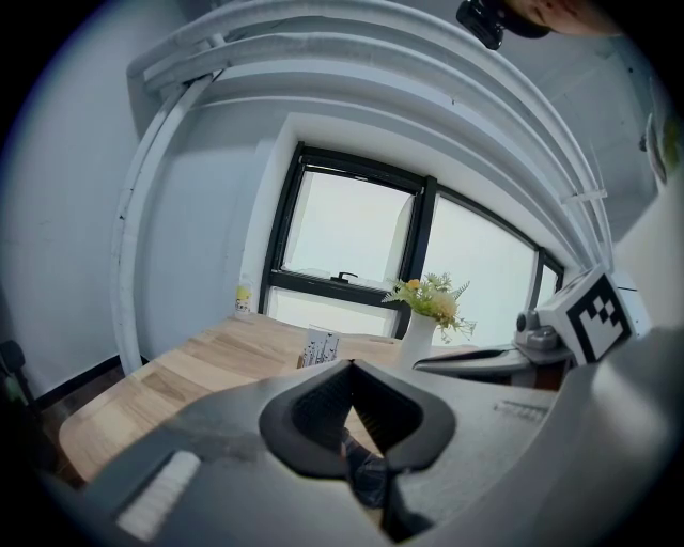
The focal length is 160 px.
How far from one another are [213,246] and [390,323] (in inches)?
44.42

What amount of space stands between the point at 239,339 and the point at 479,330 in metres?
1.717

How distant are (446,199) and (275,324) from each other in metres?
1.355

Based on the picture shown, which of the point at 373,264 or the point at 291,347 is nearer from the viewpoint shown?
the point at 291,347

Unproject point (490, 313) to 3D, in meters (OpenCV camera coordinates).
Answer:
(1.314, 0.343, 1.143)

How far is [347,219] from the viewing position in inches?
39.08

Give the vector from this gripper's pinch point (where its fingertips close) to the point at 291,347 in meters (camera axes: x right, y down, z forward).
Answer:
(-0.189, 0.191, 0.393)

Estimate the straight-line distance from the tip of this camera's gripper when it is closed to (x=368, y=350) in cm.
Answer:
54.0

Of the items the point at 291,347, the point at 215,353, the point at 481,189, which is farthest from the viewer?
the point at 481,189

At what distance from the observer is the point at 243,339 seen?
470 mm

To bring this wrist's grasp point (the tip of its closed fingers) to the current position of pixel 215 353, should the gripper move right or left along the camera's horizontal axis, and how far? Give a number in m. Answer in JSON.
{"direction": "left", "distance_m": 0.374}

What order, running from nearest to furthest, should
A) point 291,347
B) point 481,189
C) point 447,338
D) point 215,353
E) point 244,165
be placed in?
point 447,338, point 215,353, point 291,347, point 244,165, point 481,189

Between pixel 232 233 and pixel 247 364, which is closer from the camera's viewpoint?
pixel 247 364

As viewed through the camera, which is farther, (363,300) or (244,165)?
(363,300)

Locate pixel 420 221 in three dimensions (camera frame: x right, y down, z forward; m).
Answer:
(0.482, -0.345, 0.940)

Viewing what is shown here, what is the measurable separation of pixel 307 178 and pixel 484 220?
1428 mm

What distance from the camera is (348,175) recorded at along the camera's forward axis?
0.913 meters

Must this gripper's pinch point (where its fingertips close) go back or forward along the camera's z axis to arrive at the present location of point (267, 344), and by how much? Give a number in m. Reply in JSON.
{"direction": "forward", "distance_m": 0.373}

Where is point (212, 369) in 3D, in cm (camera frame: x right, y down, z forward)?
(-32.7, 23.1, 29.6)

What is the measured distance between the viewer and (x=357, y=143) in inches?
30.97

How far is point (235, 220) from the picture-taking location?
62.5 cm

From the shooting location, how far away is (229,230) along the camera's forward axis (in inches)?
24.88

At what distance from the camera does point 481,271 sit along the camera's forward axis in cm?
109.4

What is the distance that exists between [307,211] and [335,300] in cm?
60.5

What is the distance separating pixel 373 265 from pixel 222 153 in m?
1.098

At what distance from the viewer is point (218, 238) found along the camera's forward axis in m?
0.631

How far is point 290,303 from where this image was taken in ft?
3.280
